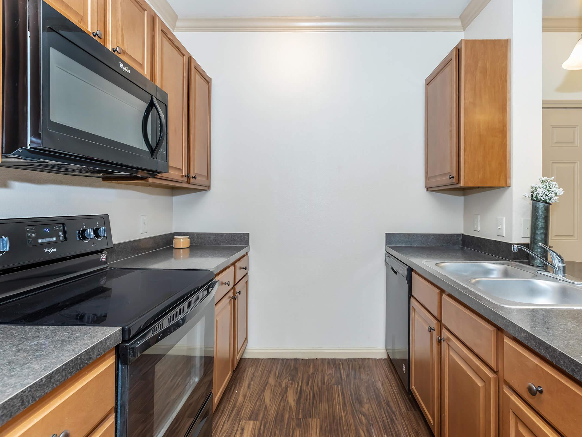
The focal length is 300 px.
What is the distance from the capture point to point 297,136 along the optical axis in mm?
2412

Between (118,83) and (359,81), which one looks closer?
(118,83)

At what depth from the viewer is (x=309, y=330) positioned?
244cm

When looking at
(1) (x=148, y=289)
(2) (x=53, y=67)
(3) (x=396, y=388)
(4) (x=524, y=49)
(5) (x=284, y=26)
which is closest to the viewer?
(2) (x=53, y=67)

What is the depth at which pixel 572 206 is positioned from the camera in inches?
87.9

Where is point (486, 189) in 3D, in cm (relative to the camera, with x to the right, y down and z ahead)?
(135, -20, 198)

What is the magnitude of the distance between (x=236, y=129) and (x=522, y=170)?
2008mm

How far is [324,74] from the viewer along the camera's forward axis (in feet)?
7.87

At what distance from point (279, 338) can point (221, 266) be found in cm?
108

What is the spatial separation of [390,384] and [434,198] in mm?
1446

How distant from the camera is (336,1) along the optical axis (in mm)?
2160

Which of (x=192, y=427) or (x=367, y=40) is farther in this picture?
(x=367, y=40)

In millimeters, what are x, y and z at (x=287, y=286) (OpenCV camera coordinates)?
(-23, 566, 2453)

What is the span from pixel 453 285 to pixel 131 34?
72.3 inches

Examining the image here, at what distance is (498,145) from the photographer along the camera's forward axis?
5.69ft

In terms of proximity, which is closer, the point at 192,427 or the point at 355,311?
the point at 192,427

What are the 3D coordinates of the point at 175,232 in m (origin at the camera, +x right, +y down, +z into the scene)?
(-0.96, 0.11, 2.51)

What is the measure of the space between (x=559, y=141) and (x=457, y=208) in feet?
3.06

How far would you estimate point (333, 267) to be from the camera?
243 cm

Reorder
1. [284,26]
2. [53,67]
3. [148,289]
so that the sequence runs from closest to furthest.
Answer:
[53,67] → [148,289] → [284,26]

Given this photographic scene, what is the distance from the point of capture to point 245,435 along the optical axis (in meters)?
1.63

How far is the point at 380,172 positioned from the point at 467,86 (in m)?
0.84

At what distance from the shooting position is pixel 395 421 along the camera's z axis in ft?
5.55
